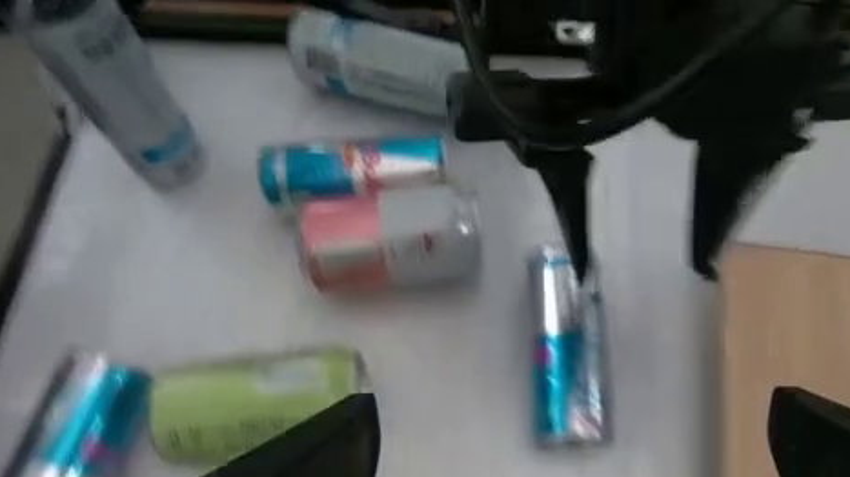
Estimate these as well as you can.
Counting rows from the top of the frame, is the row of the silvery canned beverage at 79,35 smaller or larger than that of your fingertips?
smaller

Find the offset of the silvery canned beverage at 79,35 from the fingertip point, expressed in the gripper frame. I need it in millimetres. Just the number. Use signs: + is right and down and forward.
(-263, -95, 277)

